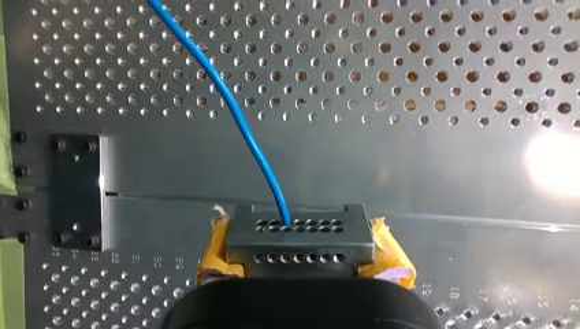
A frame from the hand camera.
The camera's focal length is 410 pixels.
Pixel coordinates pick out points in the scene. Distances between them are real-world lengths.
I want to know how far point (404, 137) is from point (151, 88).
0.204 metres
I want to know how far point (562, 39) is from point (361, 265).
0.254 metres
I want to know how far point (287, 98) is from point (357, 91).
0.053 metres
